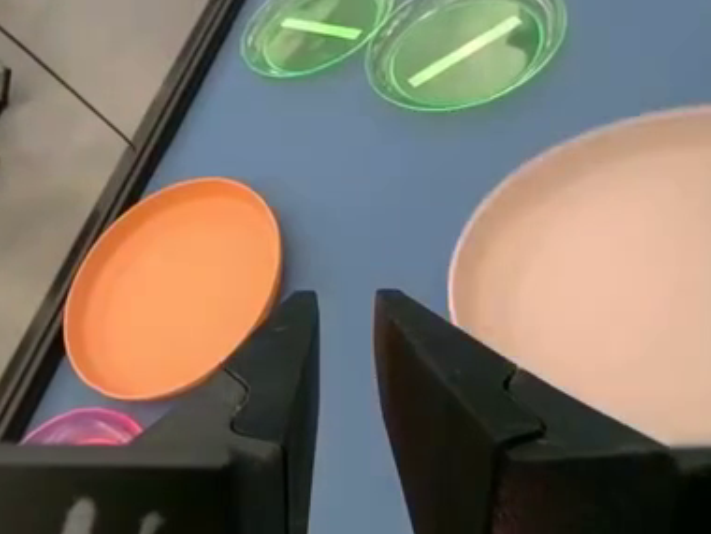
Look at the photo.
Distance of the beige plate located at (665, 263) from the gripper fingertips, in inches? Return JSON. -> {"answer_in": 11.1}
